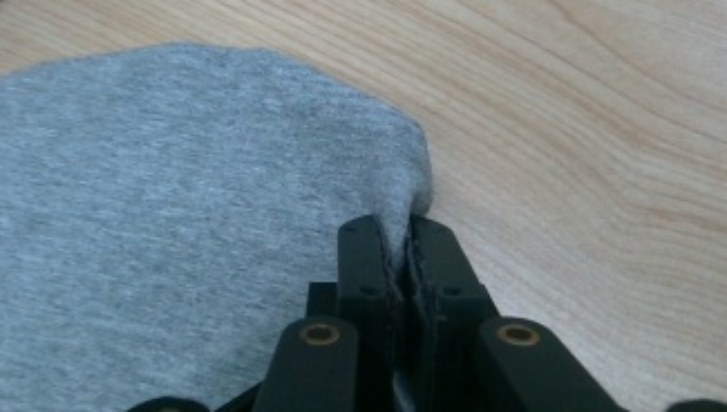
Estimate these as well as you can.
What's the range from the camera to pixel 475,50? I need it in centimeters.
13.1cm.

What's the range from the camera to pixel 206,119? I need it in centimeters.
10.8cm.

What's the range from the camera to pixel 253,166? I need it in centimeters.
10.3cm.

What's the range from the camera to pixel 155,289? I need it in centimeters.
9.5cm.

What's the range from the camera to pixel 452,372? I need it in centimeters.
7.6cm.

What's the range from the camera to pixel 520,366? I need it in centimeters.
6.3cm.

